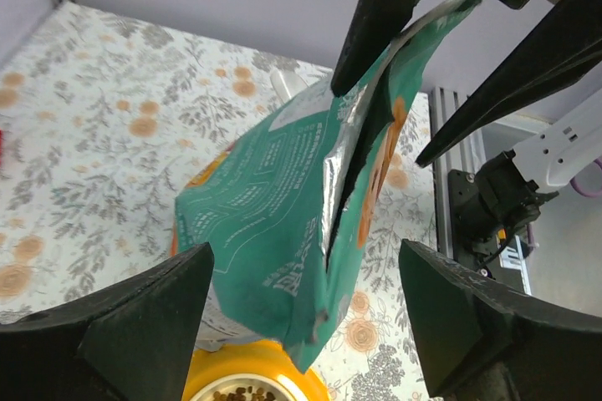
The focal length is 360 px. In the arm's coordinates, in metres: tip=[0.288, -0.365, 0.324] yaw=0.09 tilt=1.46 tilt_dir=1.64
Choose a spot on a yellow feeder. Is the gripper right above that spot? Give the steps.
Yellow feeder: pixel (252, 365)
Going straight down, the gripper lands at: (260, 362)
Offset right in the picture ≈ -0.007 m
Offset up in the picture ≈ -0.002 m
Picture right, in the arm's axes = (cos(yaw), sin(yaw)) = (cos(0.09), sin(0.09)) = (0.996, 0.090)
Picture up, in the arm's axes = (-sin(yaw), cos(yaw)) = (-0.090, 0.996)
Move = offset right × picture right + offset up × picture up = -0.007 × (0.996, 0.090) + (-0.002) × (-0.090, 0.996) = (-0.007, -0.003) m
Goal = tip + move = (0.288, -0.365) + (-0.007, -0.003) = (0.281, -0.368) m
Length of the move = √((-0.007)² + (-0.003)²) = 0.008 m
Lined up (within 0.02 m)? 0.008 < 0.02, so yes
